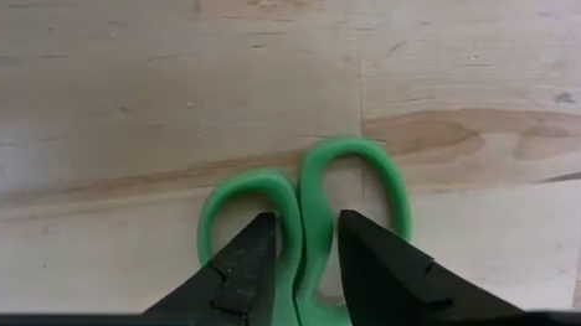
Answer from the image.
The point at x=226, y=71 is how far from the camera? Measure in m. Somewhere near 0.097 meters.
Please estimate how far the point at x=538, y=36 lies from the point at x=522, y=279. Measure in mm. Approximately 70 millimeters.
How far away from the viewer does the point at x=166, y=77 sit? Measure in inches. Its depth is about 3.8 inches.
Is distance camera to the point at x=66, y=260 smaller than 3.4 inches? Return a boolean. False
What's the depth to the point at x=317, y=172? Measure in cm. Looks like 10.6 centimeters.
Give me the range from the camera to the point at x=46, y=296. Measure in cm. Approximately 11.2 centimeters.
